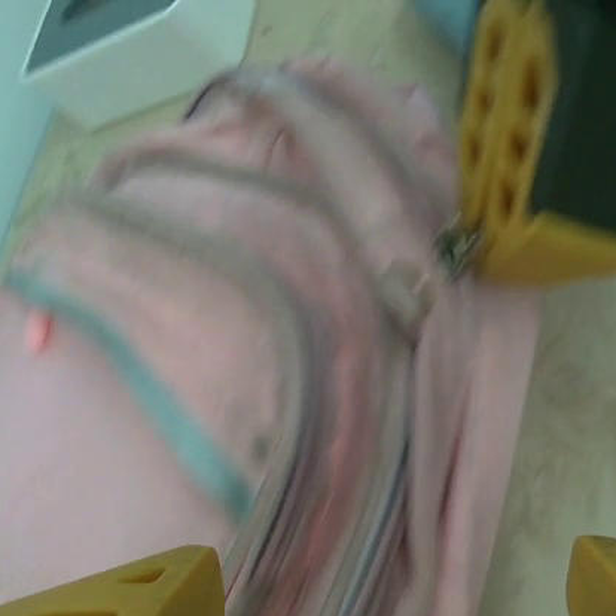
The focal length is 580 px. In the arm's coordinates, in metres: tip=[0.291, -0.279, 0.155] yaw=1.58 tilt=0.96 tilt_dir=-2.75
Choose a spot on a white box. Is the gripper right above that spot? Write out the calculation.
White box: at (109, 58)
Going straight down, the gripper lands at: (571, 586)
Gap right in the image ≈ -0.267 m
Gap up in the image ≈ 0.346 m
Image right, in the arm's axes = (cos(yaw), sin(yaw)) = (cos(1.58), sin(1.58)) = (-0.009, 1.000)
Image up, in the arm's axes = (-sin(yaw), cos(yaw)) = (-1.000, -0.009)
Move = gap right × image right + gap up × image up = -0.267 × (-0.009, 1.000) + 0.346 × (-1.000, -0.009) = (-0.344, -0.270) m
Goal = tip + move = (0.291, -0.279) + (-0.344, -0.270) = (-0.053, -0.549) m
Distance to move = √((-0.344)² + (-0.270)²) = 0.437 m
Lined up (within 0.02 m)? 0.437 ≥ 0.02, so no
